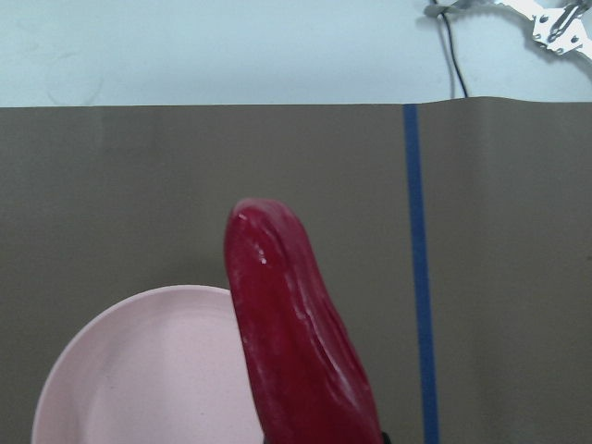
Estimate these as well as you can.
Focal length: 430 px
Operator: For this image, determine the depth of the spot at (x=537, y=137). Give it in cm. Number only.
Robot: 32.8
Operator: I'd like to know the distance between the spot at (x=78, y=347) and the spot at (x=452, y=134). Give it in cm. Number only.
Robot: 31.2
Operator: What's the spatial distance between the spot at (x=398, y=305) and the spot at (x=537, y=137) in cm? Number only.
Robot: 16.9
Operator: What's the distance from my viewpoint to the spot at (x=452, y=134) in cm? Number only.
Robot: 32.9
Operator: whats closer to the camera the spot at (x=340, y=49) or the spot at (x=398, y=305)
Robot: spot at (x=398, y=305)
Operator: Any idea how far the spot at (x=396, y=333) is from the spot at (x=340, y=49) in cm? Number only.
Robot: 28.9
